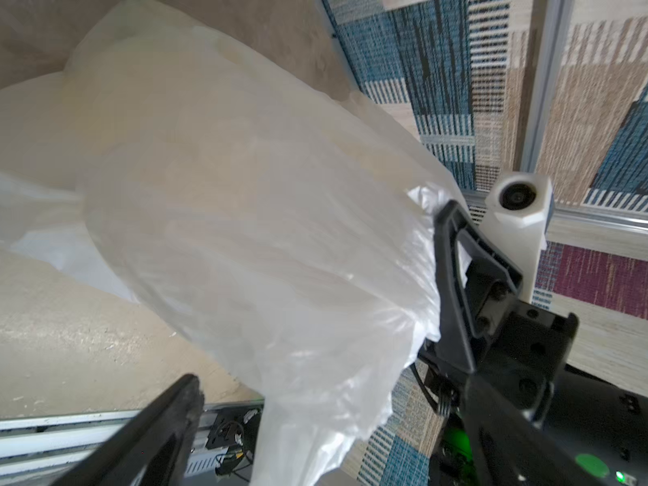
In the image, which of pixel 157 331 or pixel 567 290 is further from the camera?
pixel 567 290

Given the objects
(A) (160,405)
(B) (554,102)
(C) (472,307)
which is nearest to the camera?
(A) (160,405)

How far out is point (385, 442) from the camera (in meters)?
0.745

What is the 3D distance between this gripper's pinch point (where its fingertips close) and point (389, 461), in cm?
81.6

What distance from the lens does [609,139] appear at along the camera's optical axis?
0.506 metres

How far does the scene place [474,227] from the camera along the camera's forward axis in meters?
0.126

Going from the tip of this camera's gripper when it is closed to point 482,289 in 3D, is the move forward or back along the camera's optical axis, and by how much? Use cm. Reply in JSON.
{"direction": "forward", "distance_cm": 5.0}

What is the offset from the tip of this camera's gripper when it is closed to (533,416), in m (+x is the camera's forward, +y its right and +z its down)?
(0.025, 0.092, 0.026)

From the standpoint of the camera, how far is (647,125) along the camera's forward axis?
45.2cm

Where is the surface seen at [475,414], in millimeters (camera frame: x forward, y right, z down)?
(86, 49, 51)

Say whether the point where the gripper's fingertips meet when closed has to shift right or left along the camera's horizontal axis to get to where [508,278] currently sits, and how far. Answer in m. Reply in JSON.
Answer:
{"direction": "right", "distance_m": 0.097}

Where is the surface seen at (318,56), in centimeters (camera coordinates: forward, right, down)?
(53.5, -1.0, -35.0)

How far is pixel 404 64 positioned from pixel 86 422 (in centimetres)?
79.3

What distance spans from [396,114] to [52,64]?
0.665m

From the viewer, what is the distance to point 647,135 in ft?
1.528

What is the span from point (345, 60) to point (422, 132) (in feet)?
0.924

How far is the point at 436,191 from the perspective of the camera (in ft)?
0.383

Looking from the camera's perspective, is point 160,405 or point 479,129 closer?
point 160,405

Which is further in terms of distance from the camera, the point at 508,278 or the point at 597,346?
the point at 597,346

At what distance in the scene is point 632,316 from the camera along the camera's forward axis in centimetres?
58.8

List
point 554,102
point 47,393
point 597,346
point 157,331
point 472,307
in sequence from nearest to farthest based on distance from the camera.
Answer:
point 472,307 → point 47,393 → point 157,331 → point 554,102 → point 597,346

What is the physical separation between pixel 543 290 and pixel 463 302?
2.500 ft

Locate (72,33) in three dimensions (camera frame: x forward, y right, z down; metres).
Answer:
(0.278, -0.253, -0.199)

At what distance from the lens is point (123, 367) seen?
39.3 cm

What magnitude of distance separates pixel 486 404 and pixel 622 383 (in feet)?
2.619

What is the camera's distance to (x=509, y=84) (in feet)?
1.685
